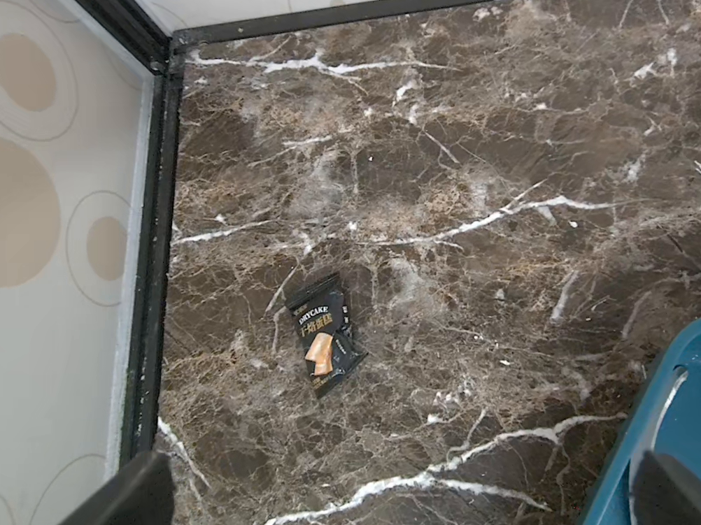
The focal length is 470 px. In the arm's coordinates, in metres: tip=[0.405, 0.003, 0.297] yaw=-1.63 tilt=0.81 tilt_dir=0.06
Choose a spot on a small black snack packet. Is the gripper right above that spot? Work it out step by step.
Small black snack packet: pixel (319, 310)
Going straight down, the gripper lands at: (450, 409)
Error right in the picture ≈ -0.101 m
Error up in the picture ≈ 0.070 m
Picture right, in the arm's axes = (cos(yaw), sin(yaw)) = (cos(-1.63), sin(-1.63)) = (-0.059, -0.998)
Picture up, in the arm's axes = (-sin(yaw), cos(yaw)) = (0.998, -0.059)
Move = error right × picture right + error up × picture up = -0.101 × (-0.059, -0.998) + 0.070 × (0.998, -0.059) = (0.076, 0.097) m
Goal = tip + move = (0.405, 0.003) + (0.076, 0.097) = (0.481, 0.100) m
Distance to move = √(0.076² + 0.097²) = 0.123 m
Lined up (within 0.02 m)? 0.123 ≥ 0.02, so no
